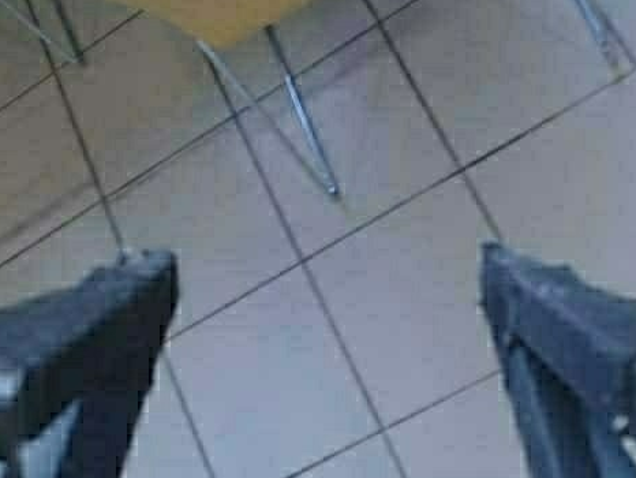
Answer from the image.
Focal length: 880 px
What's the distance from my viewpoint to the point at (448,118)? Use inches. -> 51.2 inches.
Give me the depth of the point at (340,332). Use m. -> 1.321 meters.
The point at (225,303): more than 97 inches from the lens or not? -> No.
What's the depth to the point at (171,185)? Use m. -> 1.453 meters.
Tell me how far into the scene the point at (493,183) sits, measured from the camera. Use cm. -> 126.7 centimeters.
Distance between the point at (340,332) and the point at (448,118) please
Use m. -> 0.360 meters.
